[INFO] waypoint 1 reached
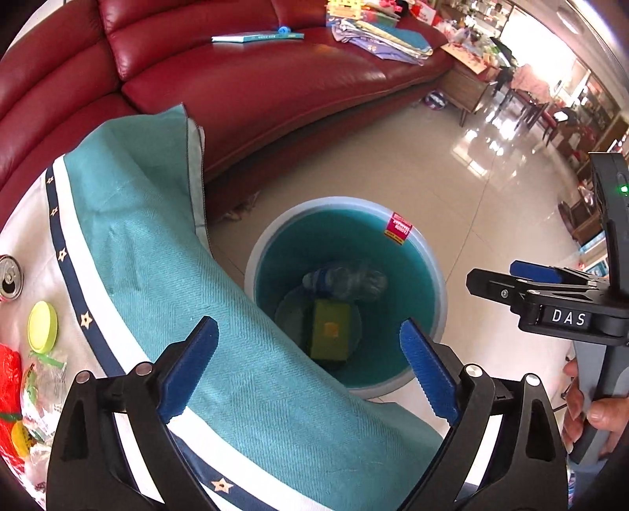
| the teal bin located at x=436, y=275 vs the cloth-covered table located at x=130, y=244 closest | the cloth-covered table |
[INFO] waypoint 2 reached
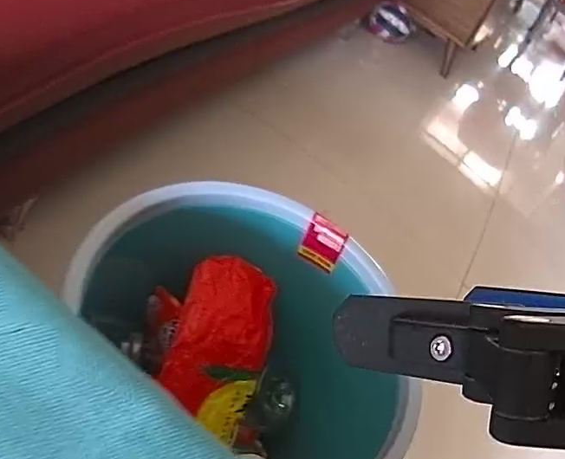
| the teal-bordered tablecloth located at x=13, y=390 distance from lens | 18 centimeters |
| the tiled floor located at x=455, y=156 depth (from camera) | 150 centimeters |
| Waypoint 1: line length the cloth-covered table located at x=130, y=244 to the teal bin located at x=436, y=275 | 34 centimeters |
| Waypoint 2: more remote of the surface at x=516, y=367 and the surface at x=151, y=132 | the surface at x=151, y=132 |
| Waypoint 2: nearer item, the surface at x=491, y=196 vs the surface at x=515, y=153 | the surface at x=491, y=196 |
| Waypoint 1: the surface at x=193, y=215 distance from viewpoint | 37 centimeters |
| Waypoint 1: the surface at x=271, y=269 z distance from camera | 30 centimeters |
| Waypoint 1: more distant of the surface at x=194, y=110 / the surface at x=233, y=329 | the surface at x=194, y=110 |
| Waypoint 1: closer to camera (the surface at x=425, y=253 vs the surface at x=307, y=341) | the surface at x=425, y=253 |
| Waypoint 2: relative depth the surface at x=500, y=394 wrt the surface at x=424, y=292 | -98 centimeters |
